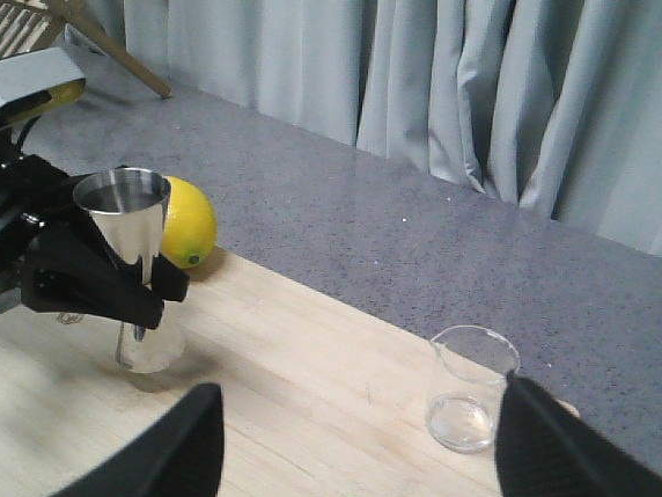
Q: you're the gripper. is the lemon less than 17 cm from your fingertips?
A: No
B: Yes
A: A
